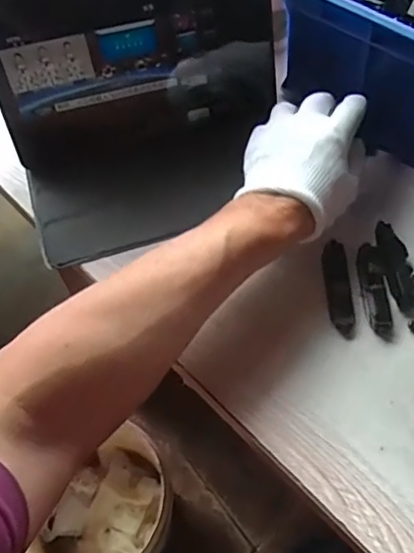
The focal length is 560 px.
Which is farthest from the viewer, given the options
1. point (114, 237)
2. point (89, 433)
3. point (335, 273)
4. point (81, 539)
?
point (81, 539)

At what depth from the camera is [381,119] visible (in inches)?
20.51

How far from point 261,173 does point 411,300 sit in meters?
0.157

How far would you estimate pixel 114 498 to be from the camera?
1039mm

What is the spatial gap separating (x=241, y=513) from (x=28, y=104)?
2.835 ft

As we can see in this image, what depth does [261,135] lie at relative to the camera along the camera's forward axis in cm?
47.8

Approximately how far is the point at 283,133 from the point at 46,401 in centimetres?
28.7

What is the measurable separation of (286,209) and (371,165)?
15.7cm

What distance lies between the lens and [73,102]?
1.672 ft

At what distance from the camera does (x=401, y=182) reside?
1.666 ft

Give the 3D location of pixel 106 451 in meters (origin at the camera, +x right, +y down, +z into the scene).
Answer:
(-0.196, 0.342, 1.097)

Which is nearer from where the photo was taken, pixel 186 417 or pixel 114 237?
pixel 114 237

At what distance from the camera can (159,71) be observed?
513mm

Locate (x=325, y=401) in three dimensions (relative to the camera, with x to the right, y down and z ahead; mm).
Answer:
(87, 92, 408)

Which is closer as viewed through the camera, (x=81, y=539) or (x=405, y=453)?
(x=405, y=453)

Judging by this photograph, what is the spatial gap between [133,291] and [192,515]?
85.3 cm

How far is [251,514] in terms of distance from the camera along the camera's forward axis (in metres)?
1.066

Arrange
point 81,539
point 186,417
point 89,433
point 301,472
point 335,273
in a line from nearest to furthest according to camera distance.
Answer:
1. point 89,433
2. point 301,472
3. point 335,273
4. point 81,539
5. point 186,417

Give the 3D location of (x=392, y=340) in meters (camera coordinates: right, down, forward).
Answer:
(0.144, 0.050, 0.429)

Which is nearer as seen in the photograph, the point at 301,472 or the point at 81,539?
the point at 301,472

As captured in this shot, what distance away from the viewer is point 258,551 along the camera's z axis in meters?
1.033

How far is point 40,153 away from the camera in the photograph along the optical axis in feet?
1.706

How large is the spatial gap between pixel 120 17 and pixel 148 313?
273 mm
